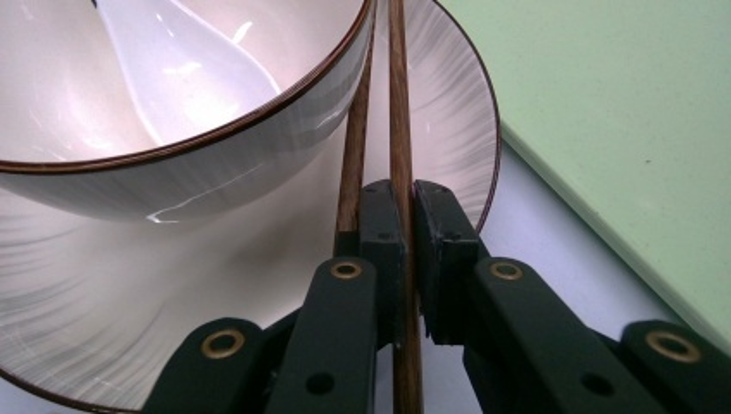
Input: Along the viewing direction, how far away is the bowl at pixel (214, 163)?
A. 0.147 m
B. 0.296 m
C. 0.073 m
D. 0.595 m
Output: C. 0.073 m
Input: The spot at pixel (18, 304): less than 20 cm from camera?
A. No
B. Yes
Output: B. Yes
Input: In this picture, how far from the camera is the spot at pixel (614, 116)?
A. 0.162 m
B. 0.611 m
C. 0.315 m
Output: A. 0.162 m
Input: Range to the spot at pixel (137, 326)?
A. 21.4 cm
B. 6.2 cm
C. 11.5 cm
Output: C. 11.5 cm
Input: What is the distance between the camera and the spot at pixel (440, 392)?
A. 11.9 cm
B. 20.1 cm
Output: A. 11.9 cm
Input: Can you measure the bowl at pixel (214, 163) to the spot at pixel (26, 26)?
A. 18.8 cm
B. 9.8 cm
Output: B. 9.8 cm
